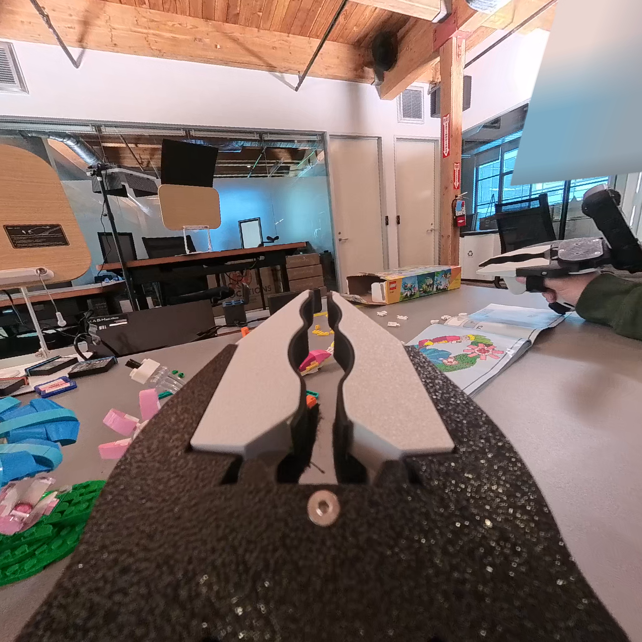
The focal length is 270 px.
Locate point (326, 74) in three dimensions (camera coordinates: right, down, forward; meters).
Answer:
(0.076, -3.378, 3.689)

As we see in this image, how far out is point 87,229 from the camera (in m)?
3.14

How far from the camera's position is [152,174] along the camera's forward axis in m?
1.53

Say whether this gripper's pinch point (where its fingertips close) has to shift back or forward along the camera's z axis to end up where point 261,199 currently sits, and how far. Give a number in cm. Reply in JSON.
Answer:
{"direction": "forward", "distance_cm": 371.9}

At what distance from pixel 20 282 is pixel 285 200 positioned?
398.4cm

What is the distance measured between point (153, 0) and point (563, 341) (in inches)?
180.75

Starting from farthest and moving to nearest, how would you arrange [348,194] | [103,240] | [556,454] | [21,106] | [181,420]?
[348,194]
[21,106]
[103,240]
[556,454]
[181,420]

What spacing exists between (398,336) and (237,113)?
13.814 ft

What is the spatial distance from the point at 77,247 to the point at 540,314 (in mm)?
833

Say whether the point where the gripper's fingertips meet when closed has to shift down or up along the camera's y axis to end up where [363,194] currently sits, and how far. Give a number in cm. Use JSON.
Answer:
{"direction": "up", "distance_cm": 206.8}

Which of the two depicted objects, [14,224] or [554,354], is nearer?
[554,354]

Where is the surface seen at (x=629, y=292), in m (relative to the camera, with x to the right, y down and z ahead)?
(0.400, -0.037, 0.349)

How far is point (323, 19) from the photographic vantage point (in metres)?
3.26

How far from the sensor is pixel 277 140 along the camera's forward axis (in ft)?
12.44

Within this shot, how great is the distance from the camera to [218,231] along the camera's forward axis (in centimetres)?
372.5

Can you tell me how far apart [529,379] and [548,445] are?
0.10 m

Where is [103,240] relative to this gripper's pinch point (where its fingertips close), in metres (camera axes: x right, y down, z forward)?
(-1.720, -0.618, 1.978)

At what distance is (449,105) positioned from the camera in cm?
317.1

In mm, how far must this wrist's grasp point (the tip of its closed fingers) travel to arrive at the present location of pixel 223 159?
4387

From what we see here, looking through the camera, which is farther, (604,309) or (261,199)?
(261,199)

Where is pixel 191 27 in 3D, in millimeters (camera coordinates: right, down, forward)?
(-1461, -3300, 3029)

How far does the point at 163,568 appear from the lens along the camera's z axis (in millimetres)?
43

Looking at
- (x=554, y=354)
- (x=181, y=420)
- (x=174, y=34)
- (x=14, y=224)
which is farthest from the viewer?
(x=174, y=34)

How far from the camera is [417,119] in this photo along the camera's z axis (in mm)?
4473

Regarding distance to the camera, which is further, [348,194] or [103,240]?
[348,194]

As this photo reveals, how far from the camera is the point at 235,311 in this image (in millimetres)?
622

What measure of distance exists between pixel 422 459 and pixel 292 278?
168.90 inches
